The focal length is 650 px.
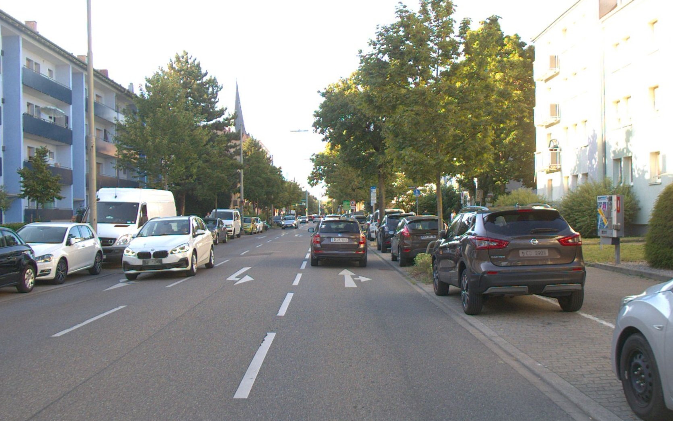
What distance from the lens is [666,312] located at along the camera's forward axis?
4516 millimetres

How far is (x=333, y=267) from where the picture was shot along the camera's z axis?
63.9 ft

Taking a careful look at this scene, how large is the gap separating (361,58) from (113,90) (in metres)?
45.3

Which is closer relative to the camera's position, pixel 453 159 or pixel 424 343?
pixel 424 343

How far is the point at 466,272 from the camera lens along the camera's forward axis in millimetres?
10132

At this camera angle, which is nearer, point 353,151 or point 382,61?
point 382,61

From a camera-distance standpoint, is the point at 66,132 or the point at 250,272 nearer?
the point at 250,272

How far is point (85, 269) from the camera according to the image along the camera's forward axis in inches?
708

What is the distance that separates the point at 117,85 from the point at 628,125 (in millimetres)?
41065

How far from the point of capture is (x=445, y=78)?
56.9 feet

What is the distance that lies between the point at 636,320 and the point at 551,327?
3.73 m

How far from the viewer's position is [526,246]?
9.44 meters

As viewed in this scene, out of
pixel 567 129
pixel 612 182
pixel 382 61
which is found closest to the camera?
pixel 382 61

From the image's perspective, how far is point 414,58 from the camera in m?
15.5

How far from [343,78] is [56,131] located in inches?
850

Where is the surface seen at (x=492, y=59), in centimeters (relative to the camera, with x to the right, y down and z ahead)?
(387, -355, 1603)

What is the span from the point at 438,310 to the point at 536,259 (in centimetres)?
186

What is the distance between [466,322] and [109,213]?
55.2 feet

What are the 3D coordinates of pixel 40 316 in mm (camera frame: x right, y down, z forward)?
(-4652, 1594, 10240)

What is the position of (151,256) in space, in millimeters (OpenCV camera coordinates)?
(-4792, 1126, 16833)

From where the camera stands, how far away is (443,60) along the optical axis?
16.3 metres

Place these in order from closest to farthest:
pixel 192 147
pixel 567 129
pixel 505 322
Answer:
pixel 505 322 → pixel 192 147 → pixel 567 129

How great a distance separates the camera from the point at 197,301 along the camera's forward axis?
11.5 meters
